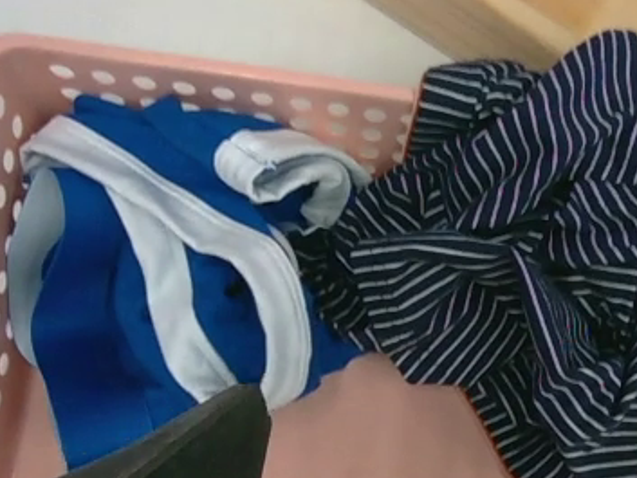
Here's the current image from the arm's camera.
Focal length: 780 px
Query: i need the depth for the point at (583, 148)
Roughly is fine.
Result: 29 cm.
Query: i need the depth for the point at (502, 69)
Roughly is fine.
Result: 31 cm.
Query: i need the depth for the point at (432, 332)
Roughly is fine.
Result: 31 cm.
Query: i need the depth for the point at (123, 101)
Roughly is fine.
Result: 33 cm.
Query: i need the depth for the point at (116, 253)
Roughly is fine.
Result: 32 cm.
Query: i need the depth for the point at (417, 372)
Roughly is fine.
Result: 32 cm.
